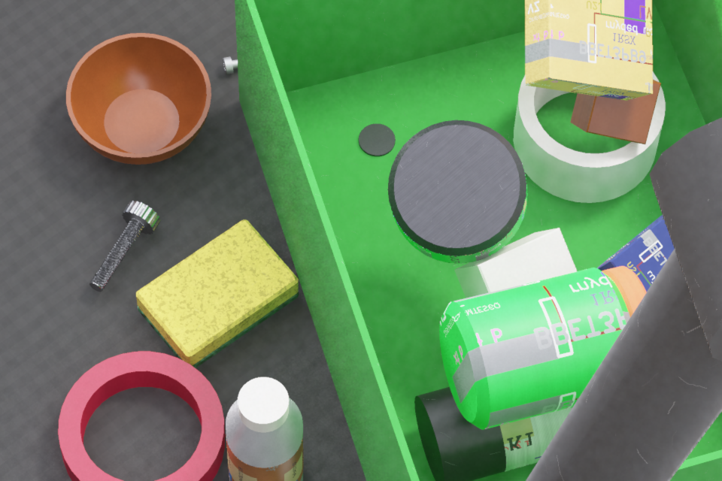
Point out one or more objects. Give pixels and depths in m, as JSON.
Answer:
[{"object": "bowl", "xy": [138, 98], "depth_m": 1.781}, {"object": "bottle", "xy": [265, 434], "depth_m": 1.564}]

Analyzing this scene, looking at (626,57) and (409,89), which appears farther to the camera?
(409,89)

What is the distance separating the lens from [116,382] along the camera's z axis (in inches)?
65.75

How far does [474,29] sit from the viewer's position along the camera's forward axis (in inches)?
70.46

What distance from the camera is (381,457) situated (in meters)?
1.566

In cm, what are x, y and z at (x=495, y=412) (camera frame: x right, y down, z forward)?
(7.9, 10.1, 154.4)

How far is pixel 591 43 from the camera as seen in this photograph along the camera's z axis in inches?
64.79

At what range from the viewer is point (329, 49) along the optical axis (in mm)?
1754

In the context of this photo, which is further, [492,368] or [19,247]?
[19,247]

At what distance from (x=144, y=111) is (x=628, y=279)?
0.384 metres

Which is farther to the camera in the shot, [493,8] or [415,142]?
[493,8]

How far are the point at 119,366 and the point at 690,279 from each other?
0.721 metres

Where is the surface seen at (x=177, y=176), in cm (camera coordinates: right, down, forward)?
(-12.2, -4.2, 175.8)

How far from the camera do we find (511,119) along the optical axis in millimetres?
1779

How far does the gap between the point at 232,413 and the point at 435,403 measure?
12.8 cm

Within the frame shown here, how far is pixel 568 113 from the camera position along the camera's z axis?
178.2 centimetres

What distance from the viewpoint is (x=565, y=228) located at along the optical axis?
174.1 centimetres

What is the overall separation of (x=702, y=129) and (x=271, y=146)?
0.706 m
